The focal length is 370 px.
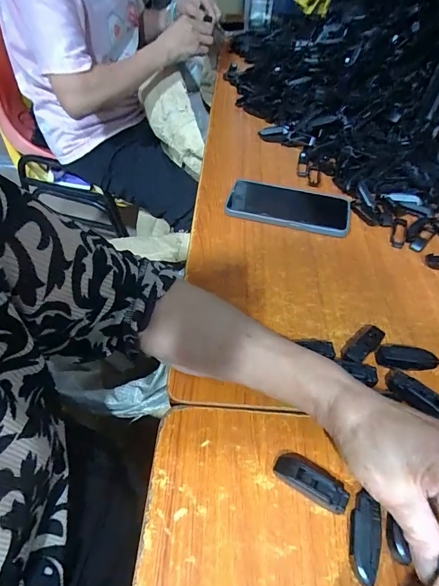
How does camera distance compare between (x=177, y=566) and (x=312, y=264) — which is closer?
(x=177, y=566)

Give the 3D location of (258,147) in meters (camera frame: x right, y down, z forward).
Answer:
(0.066, -0.250, 0.622)

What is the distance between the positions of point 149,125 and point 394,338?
681 mm

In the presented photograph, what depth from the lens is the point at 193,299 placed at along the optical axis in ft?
1.054

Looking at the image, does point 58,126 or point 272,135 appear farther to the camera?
point 58,126

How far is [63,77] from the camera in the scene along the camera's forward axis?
63.0 cm

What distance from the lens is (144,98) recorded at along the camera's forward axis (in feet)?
2.519

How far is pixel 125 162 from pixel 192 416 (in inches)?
26.28

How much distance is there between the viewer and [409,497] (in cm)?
23.3

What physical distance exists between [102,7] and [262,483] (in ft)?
2.599

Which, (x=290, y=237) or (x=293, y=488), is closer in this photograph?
(x=293, y=488)

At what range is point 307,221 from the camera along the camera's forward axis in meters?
0.480

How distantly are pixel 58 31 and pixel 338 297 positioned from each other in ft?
2.031

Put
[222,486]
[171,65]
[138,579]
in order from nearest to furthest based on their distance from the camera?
[138,579] < [222,486] < [171,65]

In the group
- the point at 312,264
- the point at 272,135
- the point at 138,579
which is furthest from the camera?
the point at 272,135

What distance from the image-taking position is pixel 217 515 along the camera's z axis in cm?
27.5

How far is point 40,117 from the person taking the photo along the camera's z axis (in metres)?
0.802

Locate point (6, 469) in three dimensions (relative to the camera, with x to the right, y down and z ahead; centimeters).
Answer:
(-13.1, 10.8, 22.9)

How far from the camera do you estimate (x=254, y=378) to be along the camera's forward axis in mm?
294

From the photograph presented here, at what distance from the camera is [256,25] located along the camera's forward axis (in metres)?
1.063

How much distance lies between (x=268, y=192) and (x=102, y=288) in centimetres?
31.5

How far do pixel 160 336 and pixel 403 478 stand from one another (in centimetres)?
20.3

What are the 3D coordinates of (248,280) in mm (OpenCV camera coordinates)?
(33, -15, 419)
